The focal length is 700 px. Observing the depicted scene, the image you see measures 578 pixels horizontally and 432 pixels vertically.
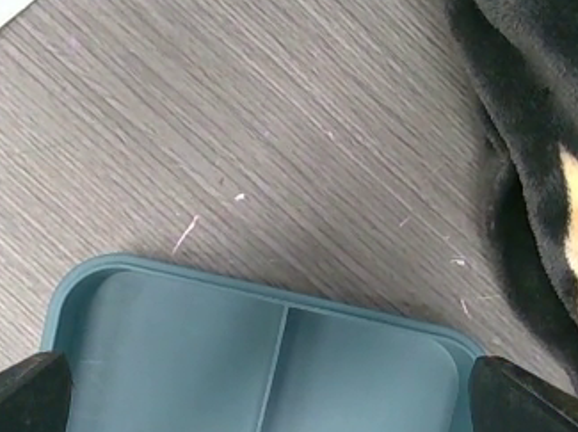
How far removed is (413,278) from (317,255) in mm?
38

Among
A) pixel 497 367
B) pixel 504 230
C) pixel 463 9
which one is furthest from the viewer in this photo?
pixel 504 230

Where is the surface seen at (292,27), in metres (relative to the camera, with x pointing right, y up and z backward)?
(0.001, 0.070, -0.269)

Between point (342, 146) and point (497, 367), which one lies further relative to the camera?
point (342, 146)

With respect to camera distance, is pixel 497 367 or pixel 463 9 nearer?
pixel 497 367

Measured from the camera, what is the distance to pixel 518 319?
266mm

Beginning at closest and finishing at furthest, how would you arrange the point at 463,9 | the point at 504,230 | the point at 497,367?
the point at 497,367 → the point at 463,9 → the point at 504,230

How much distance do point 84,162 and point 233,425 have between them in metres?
0.113

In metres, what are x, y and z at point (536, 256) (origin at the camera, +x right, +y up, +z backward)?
(0.090, -0.015, -0.256)

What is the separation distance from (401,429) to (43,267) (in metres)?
0.148

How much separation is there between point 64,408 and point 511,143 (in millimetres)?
166

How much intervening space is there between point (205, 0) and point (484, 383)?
186mm

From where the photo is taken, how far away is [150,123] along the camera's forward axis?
0.264m

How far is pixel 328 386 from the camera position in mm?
261

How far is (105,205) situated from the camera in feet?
0.856

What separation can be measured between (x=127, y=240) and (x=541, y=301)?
6.14 inches

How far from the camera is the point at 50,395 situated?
0.136m

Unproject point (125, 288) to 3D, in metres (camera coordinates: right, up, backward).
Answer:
(-0.061, -0.027, -0.258)

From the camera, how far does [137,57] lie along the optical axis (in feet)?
0.871

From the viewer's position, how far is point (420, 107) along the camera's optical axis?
0.886 ft

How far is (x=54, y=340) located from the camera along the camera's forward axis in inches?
9.08

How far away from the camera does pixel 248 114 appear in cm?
26.6

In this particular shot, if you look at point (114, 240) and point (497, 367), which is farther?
point (114, 240)
